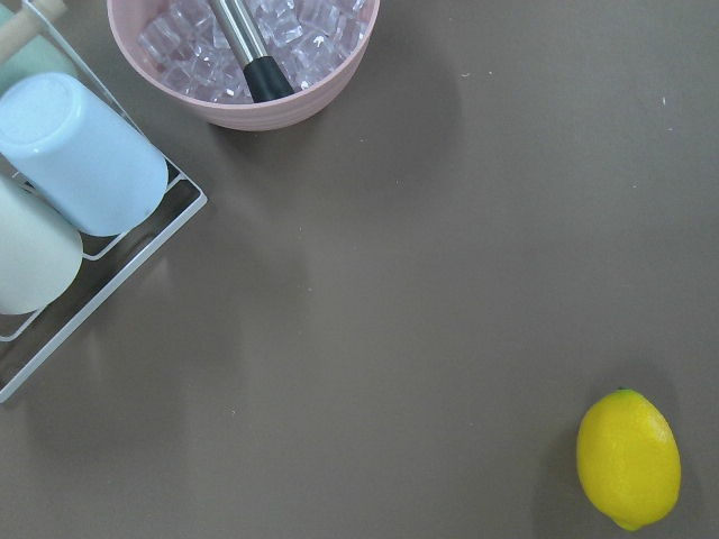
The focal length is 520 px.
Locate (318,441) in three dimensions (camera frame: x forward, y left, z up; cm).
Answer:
(39.2, 3.1, -12.7)

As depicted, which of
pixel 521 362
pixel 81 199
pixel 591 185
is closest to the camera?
pixel 81 199

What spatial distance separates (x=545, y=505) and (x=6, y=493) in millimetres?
397

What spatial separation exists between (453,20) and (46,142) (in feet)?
1.19

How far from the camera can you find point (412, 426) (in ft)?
1.29

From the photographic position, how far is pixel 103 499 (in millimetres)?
382

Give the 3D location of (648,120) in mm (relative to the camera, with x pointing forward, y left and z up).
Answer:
(457, -253, 133)

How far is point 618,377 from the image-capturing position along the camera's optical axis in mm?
404

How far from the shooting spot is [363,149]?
1.472 feet

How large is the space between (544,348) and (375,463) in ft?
0.52

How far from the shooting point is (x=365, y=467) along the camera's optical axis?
38.8 cm

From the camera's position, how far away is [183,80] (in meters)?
0.41

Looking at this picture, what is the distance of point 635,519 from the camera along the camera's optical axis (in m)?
0.34

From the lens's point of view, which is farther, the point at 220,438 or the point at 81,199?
the point at 220,438

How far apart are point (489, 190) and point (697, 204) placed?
0.575ft

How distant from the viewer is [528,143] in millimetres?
451

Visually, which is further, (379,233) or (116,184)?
(379,233)

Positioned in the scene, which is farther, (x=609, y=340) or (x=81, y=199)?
(x=609, y=340)

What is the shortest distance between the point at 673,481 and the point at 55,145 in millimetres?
423

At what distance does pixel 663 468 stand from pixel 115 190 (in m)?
0.39

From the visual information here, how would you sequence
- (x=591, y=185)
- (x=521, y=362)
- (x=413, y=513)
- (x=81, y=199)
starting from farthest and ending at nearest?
(x=591, y=185) > (x=521, y=362) > (x=413, y=513) > (x=81, y=199)

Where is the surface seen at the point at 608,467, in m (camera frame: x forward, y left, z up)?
(0.343, -0.163, -0.128)

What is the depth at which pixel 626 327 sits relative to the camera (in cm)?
41.3
